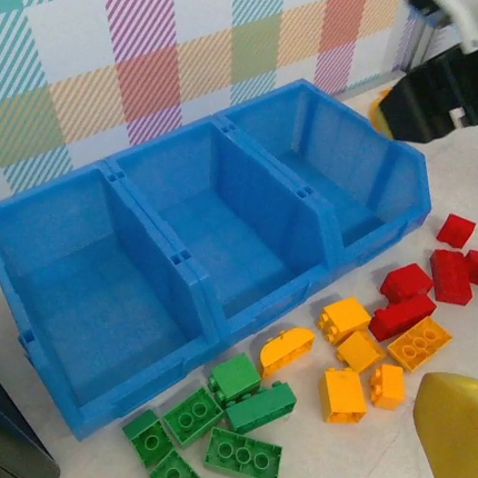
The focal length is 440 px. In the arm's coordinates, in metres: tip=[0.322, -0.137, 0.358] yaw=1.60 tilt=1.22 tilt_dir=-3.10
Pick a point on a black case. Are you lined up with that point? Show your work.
Black case: at (11, 465)
Where the gripper would land, going straight down: below the image
Gap right in the image ≈ -0.130 m
Gap up in the image ≈ 0.050 m
Image right, in the arm's axes = (cos(yaw), sin(yaw)) = (cos(1.60), sin(1.60)) = (-0.029, 1.000)
Image up, in the arm's axes = (-sin(yaw), cos(yaw)) = (-1.000, -0.029)
Move = gap right × image right + gap up × image up = -0.130 × (-0.029, 1.000) + 0.050 × (-1.000, -0.029) = (-0.046, -0.131) m
Goal = tip + move = (0.322, -0.137) + (-0.046, -0.131) = (0.276, -0.268) m
Distance to move = √((-0.046)² + (-0.131)²) = 0.139 m
Lined up (within 0.02 m)? 0.139 ≥ 0.02, so no
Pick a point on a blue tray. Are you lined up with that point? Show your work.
Blue tray: at (137, 265)
Where the gripper would land, going straight down: below the image
Gap right in the image ≈ -0.075 m
Gap up in the image ≈ 0.296 m
Image right, in the arm's axes = (cos(yaw), sin(yaw)) = (cos(1.60), sin(1.60)) = (-0.029, 1.000)
Image up, in the arm's axes = (-sin(yaw), cos(yaw)) = (-1.000, -0.029)
Move = gap right × image right + gap up × image up = -0.075 × (-0.029, 1.000) + 0.296 × (-1.000, -0.029) = (-0.294, -0.084) m
Goal = tip + move = (0.322, -0.137) + (-0.294, -0.084) = (0.028, -0.221) m
Distance to move = √((-0.294)² + (-0.084)²) = 0.306 m
Lined up (within 0.02 m)? 0.306 ≥ 0.02, so no
